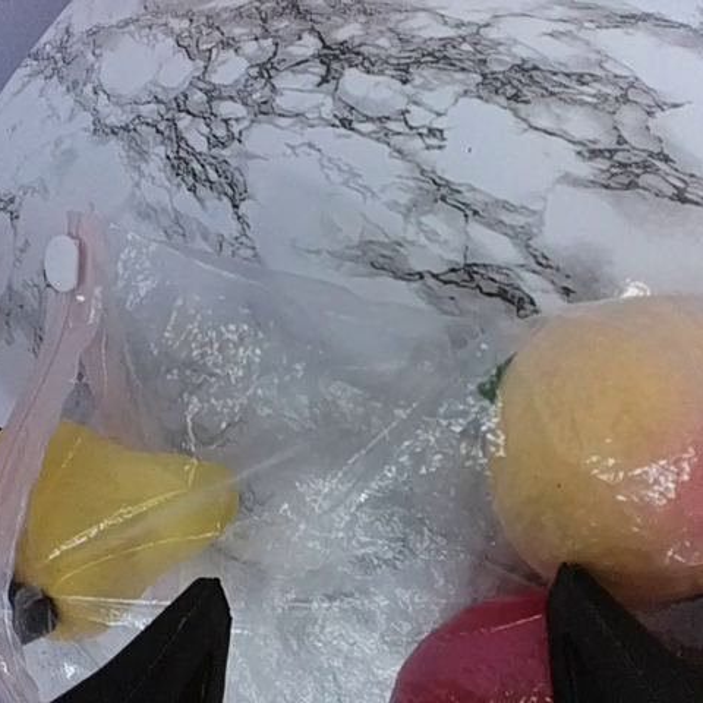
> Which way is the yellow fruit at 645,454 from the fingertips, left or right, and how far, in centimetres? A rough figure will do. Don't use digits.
five centimetres right
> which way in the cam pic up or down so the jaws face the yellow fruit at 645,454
up
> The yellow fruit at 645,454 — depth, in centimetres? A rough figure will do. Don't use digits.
nine centimetres
